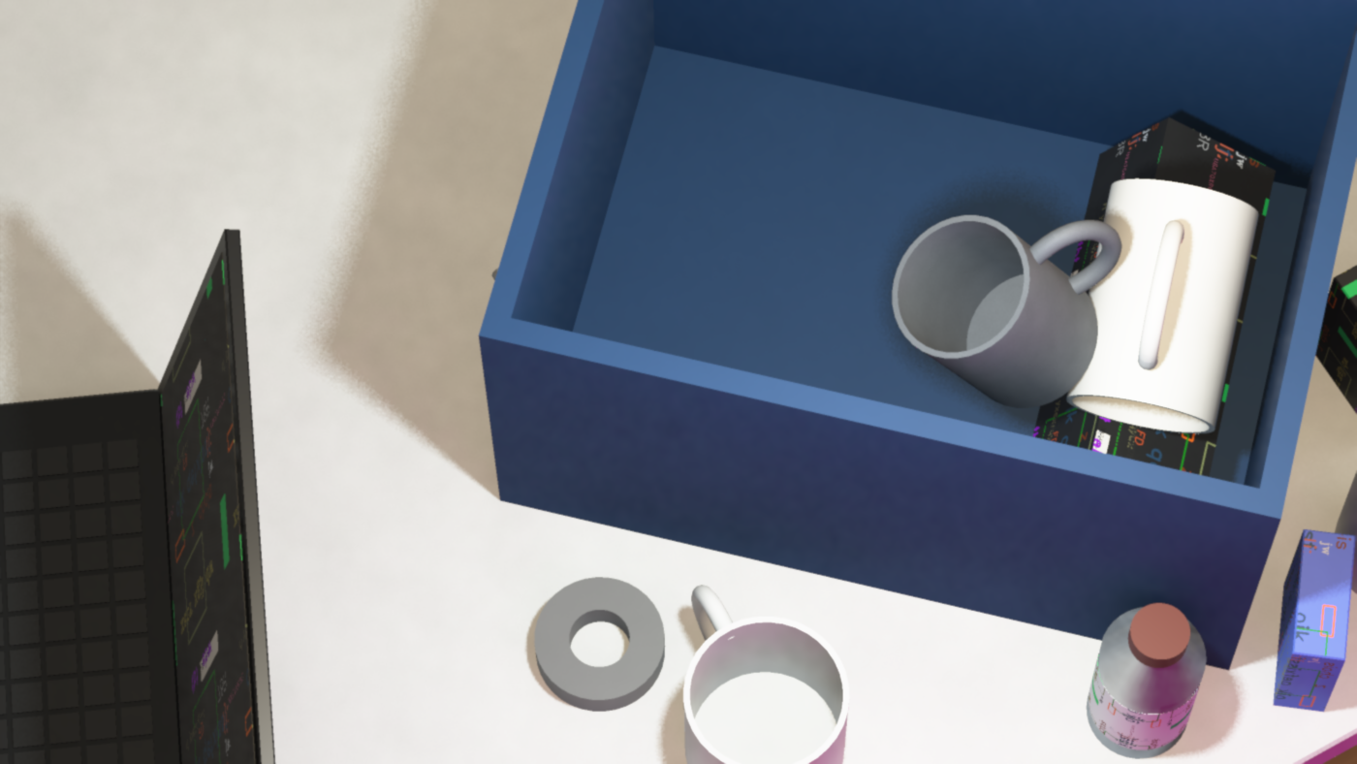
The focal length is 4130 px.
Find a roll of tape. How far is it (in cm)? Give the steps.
Position in the image: (603, 608)
Edges: (599, 577), (599, 711)
Span in the image = 711 - 577 = 134 px
True span ≈ 7.2 cm
Distance from the camera = focal length * true span / span in the image = 4130 * 7.2 / 134 = 221.9 cm
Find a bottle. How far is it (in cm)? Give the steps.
Position in the image: (1146, 681)
Edges: (1095, 664), (1195, 696)
Span in the image = sqrt((1195 - 1095)^2 + (696 - 664)^2) = 105 px
True span ≈ 5.3 cm
Distance from the camera = focal length * true span / span in the image = 4130 * 5.3 / 105 = 208.5 cm
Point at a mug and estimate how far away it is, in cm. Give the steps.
Position in the image: (762, 691)
Edges: (686, 674), (845, 674)
Span in the image = 845 - 686 = 159 px
True span ≈ 8.1 cm
Distance from the camera = focal length * true span / span in the image = 4130 * 8.1 / 159 = 210.4 cm
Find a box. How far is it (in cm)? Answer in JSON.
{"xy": [1314, 620], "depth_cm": 211.2}
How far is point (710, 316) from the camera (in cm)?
227.0
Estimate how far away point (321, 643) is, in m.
2.200
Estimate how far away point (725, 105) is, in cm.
232.1
